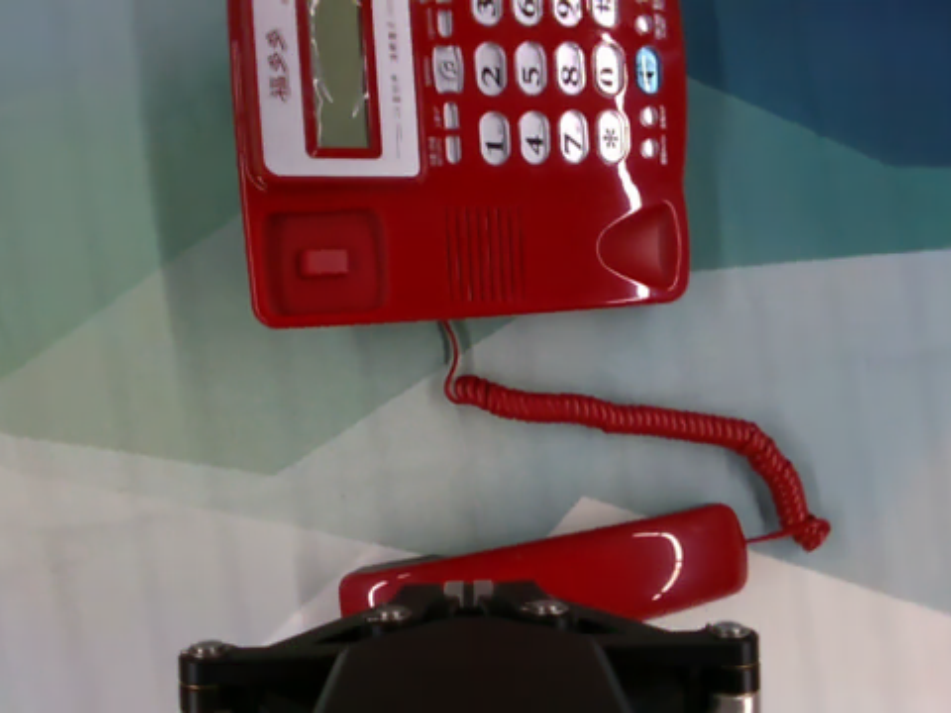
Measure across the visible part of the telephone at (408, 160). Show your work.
Physical span ≈ 20.5 cm
Edges: (239, 164), (685, 154)
Span in pixels = √((685 − 239)² + (164 − 154)²) = 446 px
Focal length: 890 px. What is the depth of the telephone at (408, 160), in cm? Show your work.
Distance from the camera = focal length × physical span / span in pixels = 890 × 20.5 / 446 = 40.9 cm
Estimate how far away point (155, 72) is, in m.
0.440
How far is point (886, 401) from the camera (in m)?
0.454
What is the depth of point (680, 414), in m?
0.440
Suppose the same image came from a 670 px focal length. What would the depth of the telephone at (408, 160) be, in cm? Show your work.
Distance from the camera = focal length × physical span / span in pixels = 670 × 20.5 / 446 = 30.8 cm
